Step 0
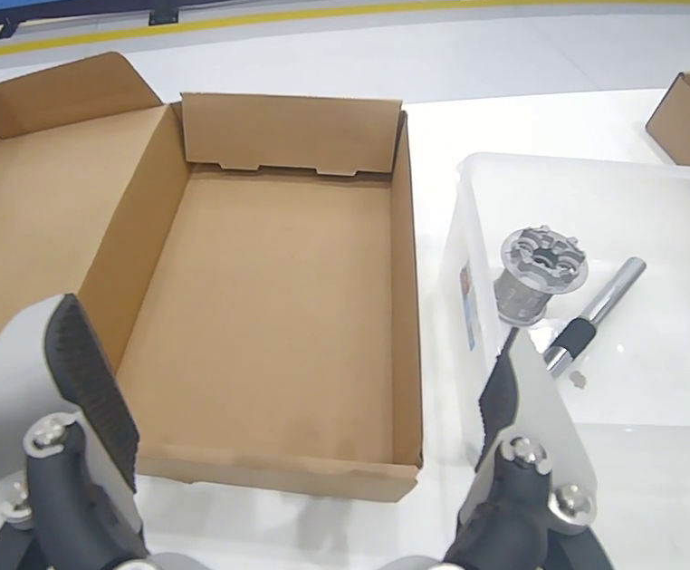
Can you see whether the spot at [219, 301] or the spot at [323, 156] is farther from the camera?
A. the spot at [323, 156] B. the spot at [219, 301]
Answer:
A
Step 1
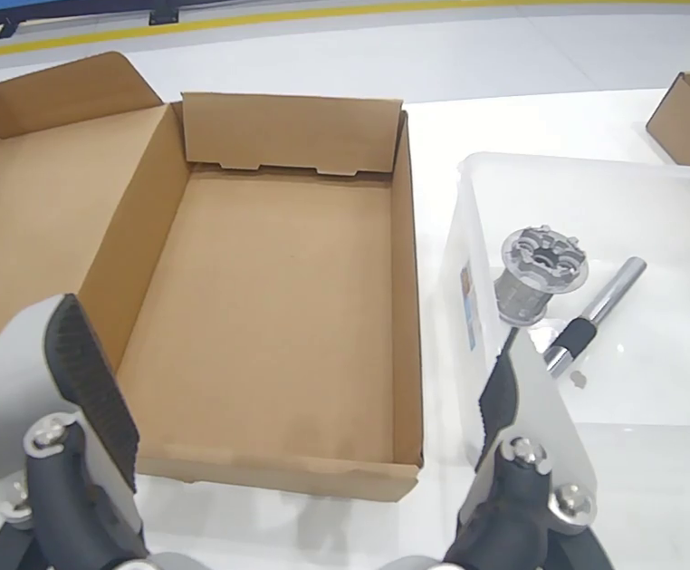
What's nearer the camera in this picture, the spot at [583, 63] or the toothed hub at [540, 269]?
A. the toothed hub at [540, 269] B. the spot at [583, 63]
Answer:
A
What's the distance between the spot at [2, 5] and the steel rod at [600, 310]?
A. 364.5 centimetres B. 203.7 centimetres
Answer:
B
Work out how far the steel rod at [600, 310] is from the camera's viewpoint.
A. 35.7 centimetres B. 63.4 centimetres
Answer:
A
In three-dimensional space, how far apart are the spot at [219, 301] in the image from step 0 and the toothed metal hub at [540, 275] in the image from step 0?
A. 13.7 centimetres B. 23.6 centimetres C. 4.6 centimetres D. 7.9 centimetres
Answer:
B
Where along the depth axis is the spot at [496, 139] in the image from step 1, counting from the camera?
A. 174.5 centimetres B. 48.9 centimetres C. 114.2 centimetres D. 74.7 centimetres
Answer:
B
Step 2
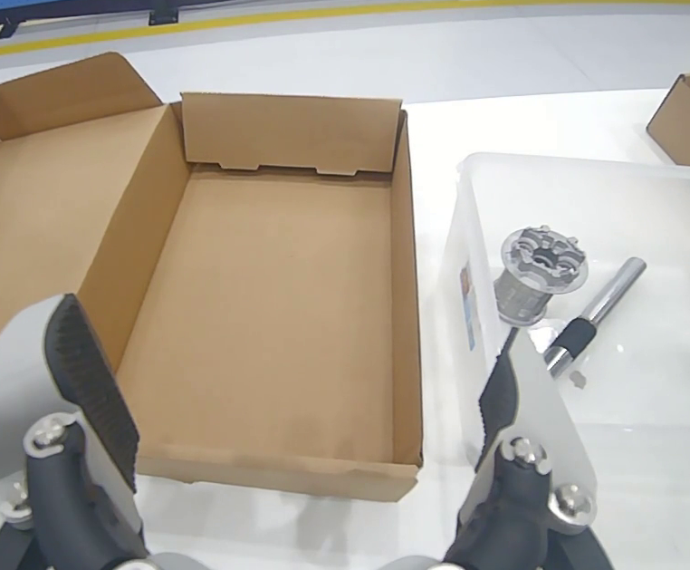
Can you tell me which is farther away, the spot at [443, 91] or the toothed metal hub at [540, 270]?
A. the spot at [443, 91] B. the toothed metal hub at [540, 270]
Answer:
A
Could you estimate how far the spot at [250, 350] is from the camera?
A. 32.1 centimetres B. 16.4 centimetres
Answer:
A
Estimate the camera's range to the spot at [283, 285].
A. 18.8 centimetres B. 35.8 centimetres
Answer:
B
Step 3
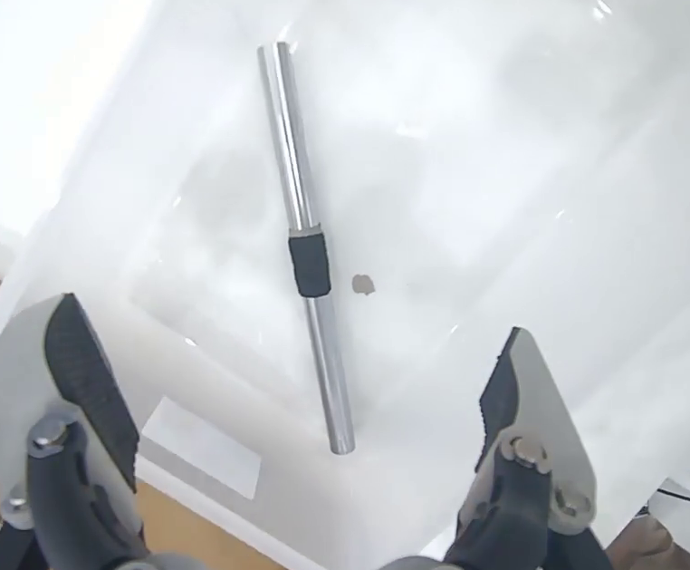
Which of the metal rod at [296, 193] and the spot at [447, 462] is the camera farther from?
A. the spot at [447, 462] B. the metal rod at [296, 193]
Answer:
A
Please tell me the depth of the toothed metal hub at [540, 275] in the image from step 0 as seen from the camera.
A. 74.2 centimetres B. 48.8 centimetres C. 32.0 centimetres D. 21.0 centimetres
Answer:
C
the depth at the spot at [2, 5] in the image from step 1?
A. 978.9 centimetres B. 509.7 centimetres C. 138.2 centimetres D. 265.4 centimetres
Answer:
C
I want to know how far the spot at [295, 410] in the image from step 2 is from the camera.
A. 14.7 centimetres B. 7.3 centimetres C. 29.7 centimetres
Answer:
C
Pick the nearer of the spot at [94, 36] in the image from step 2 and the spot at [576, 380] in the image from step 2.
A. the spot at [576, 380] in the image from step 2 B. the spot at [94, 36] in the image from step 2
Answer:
A
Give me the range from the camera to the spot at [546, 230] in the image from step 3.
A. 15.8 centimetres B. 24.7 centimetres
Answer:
B
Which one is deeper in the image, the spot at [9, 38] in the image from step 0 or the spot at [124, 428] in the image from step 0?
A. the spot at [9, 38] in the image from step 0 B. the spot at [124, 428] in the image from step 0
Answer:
A
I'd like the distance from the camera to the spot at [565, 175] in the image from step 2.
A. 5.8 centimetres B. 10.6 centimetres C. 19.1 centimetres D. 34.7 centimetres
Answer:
D
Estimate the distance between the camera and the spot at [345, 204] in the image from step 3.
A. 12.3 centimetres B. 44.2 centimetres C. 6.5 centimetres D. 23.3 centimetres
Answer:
D
